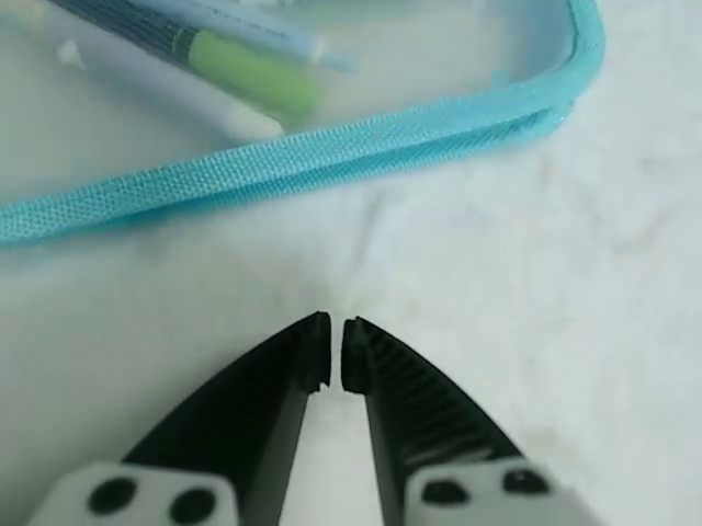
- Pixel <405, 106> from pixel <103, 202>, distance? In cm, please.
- Estimated: 9.8 cm.
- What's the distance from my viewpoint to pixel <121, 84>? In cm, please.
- It's roughly 16.2 cm from the lens.
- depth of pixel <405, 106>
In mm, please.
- 165 mm, roughly.
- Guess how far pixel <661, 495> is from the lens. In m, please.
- About 0.145 m from the camera.
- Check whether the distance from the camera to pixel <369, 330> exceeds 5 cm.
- yes
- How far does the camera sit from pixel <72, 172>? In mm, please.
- Its depth is about 156 mm.
